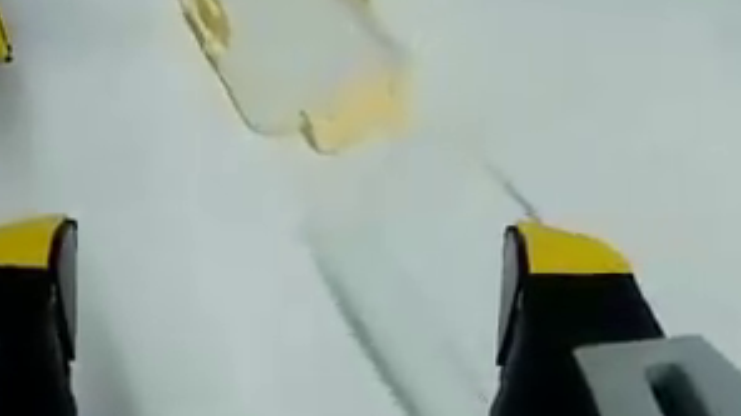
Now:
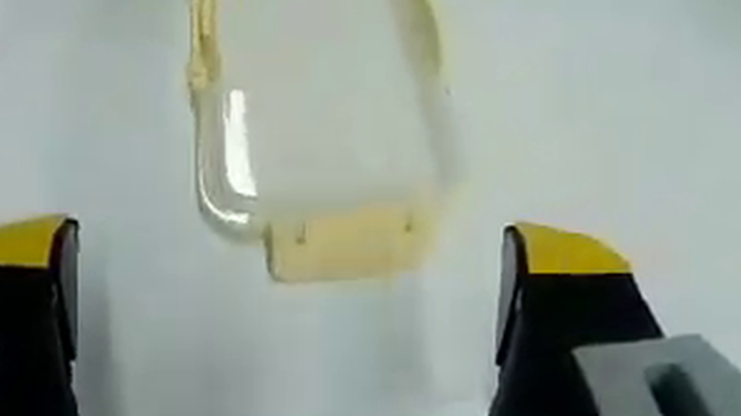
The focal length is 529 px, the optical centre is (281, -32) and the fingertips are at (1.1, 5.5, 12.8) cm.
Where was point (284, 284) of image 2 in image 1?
[325, 153]
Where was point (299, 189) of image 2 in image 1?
[307, 93]
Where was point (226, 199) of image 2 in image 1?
[261, 113]
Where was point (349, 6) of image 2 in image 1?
out of view
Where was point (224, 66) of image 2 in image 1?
[223, 40]
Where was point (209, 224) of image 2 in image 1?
[255, 131]
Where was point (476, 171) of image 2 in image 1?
[422, 55]
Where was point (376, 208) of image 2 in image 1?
[367, 88]
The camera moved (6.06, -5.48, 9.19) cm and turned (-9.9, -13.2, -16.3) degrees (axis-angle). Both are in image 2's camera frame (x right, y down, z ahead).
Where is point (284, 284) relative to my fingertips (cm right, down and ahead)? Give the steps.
In image 1: (325, 153)
Lens distortion: too large to triangulate
Estimated depth ~ 16.8 cm
Right of the camera ~ 0.1 cm
Down from the camera ~ 11.5 cm
Offset = (right, down, depth) - fingertips = (0.1, 11.5, 16.8) - (1.1, 5.5, 12.8) = (-1.0, 6.0, 4.0) cm
Between the fingers? no
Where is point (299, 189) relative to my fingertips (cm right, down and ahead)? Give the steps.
In image 1: (307, 93)
Lens distortion: small
With the camera's turn undone = (307, 93) rotated by (9.9, 13.2, 16.3) degrees = (405, 22)
Shift in y = 22 - 189 = -167 px
Pixels from centre = 22 - (-32) = 54 px
Depth = (focal length * move down - pixels from centre * move ahead) / shift = (529 * (-5.48) - 54 * 9.19) / (-167) = (-2898.92 - 496.26) / (-167) = -3395.18 / (-167) = 20.3 cm
Right of the camera ~ 0.7 cm
Down from the camera ~ 9.0 cm
Offset = (right, down, depth) - fingertips = (0.7, 9.0, 20.3) - (1.1, 5.5, 12.8) = (-0.4, 3.5, 7.5) cm
Between the fingers? no
